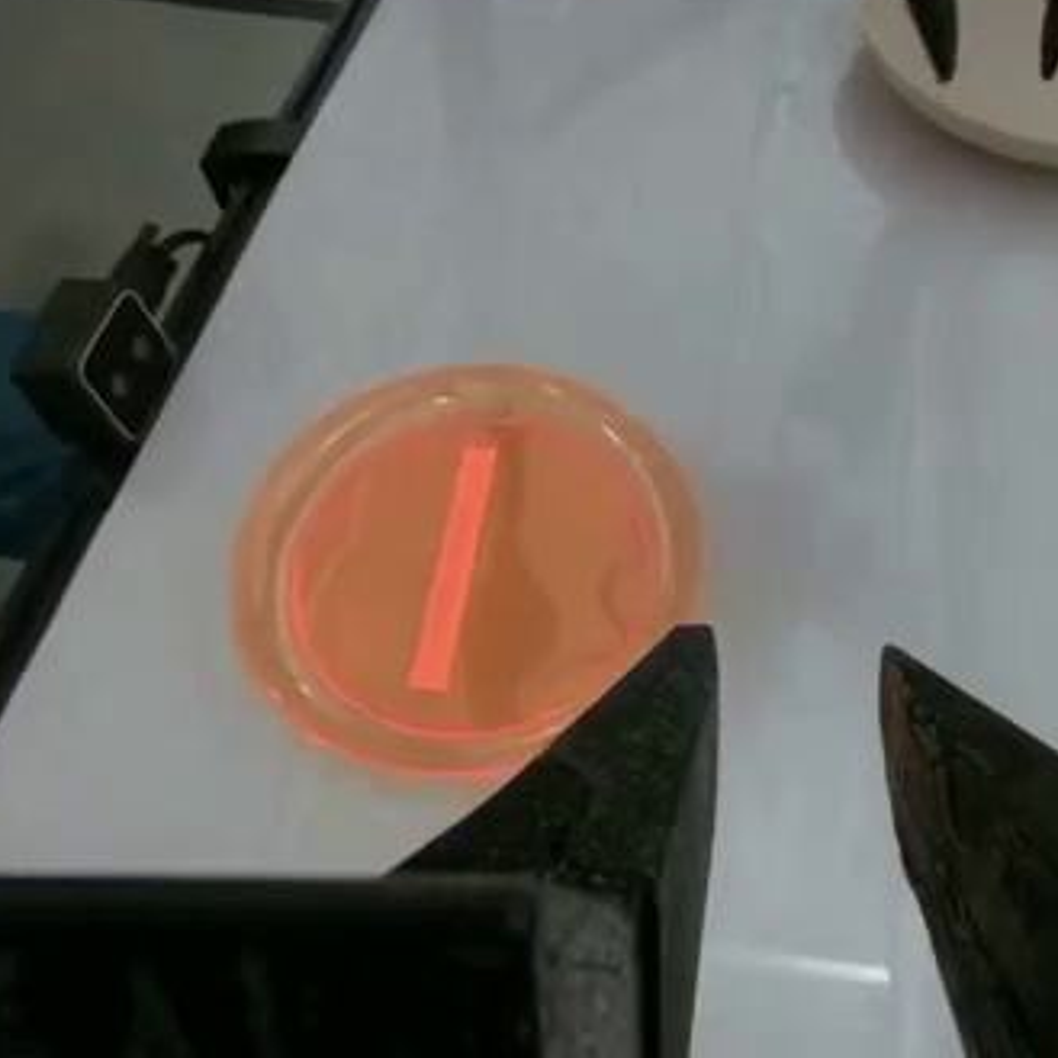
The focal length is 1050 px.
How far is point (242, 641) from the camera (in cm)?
32.7
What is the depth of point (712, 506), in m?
0.38
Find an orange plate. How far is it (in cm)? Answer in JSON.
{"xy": [467, 570], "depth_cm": 35.6}
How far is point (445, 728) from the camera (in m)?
0.32
